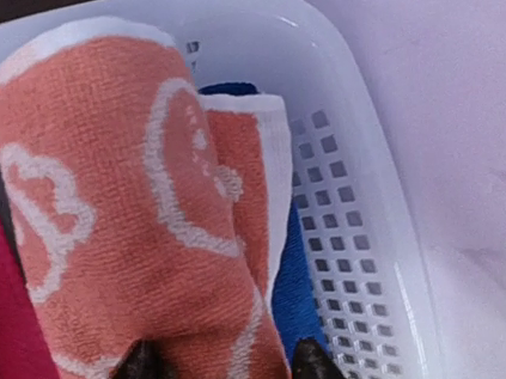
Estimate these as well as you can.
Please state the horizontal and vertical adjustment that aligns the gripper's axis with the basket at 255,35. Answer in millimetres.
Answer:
Right by 11 mm; up by 64 mm.
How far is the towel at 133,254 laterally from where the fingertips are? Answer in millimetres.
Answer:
Left by 21 mm.
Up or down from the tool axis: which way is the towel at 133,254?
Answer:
Up.
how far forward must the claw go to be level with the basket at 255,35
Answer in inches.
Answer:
Approx. 3.4 in.
